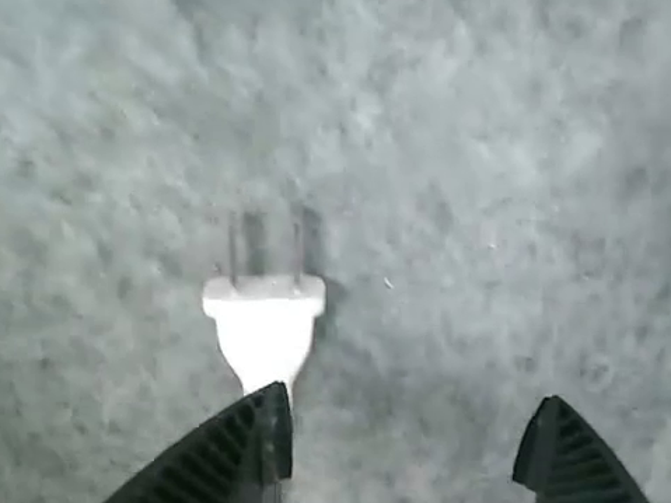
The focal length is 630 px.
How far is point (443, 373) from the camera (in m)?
0.146
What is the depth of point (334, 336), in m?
0.141
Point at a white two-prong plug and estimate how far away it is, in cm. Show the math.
Pixel: (264, 314)
Edge pixels: (207, 286), (313, 322)
Size in the image = √((313 - 207)² + (322 - 286)²) = 112 px
Real size ≈ 2.4 cm
Distance = focal length · real size / size in the image = 630 · 2.4 / 112 = 13.5 cm
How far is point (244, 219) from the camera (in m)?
0.130
